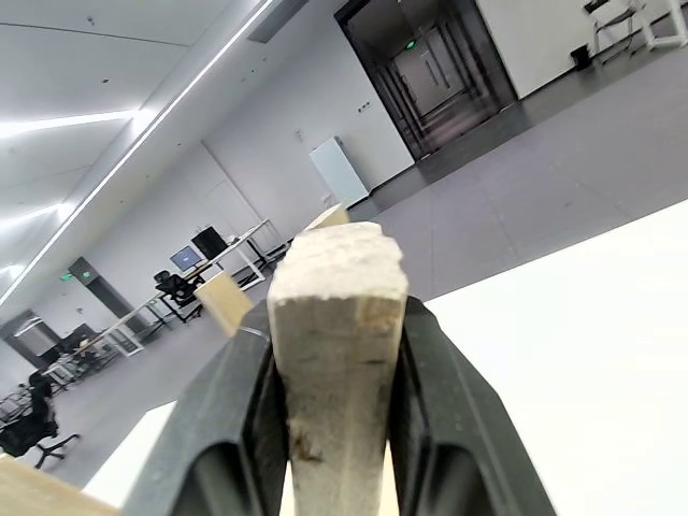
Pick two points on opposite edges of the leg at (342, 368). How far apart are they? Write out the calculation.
True size: about 2.4 cm
Opposite edges: (276, 368), (395, 368)
Size in pixels = 395 - 276 = 119 px
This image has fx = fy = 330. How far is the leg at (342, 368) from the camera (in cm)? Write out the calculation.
Distance from the camera = focal length * true size / size in pixels = 330 * 2.4 / 119 = 6.7 cm
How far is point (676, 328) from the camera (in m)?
0.26
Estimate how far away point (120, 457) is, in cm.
72.6
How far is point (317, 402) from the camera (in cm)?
6.8
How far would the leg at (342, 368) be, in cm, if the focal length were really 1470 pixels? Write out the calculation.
Distance from the camera = focal length * true size / size in pixels = 1470 * 2.4 / 119 = 29.6 cm
